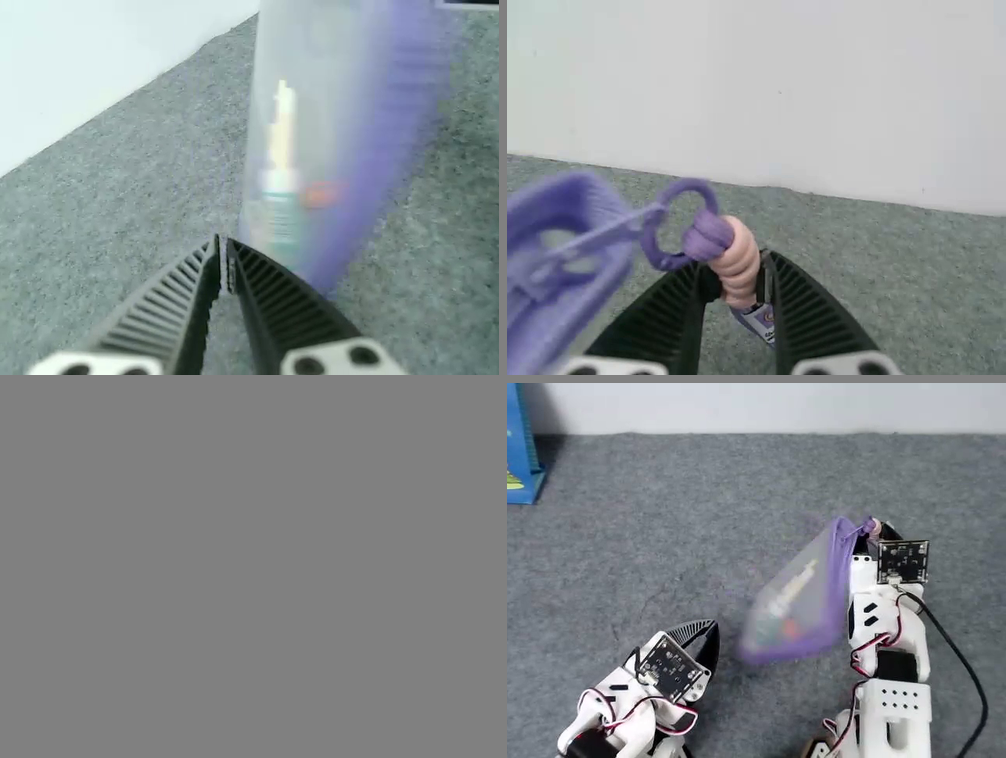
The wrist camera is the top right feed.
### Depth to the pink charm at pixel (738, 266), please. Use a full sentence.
The pink charm at pixel (738, 266) has a depth from the camera of 4.4 inches.

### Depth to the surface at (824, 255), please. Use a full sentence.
The surface at (824, 255) has a depth from the camera of 14.4 inches.

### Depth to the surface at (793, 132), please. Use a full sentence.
The surface at (793, 132) has a depth from the camera of 17.1 inches.

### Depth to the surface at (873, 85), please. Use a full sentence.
The surface at (873, 85) has a depth from the camera of 15.8 inches.

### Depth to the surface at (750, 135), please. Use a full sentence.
The surface at (750, 135) has a depth from the camera of 17.1 inches.

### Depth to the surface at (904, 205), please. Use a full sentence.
The surface at (904, 205) has a depth from the camera of 18.3 inches.

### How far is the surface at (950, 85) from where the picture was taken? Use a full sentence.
The depth of the surface at (950, 85) is 15.8 inches.

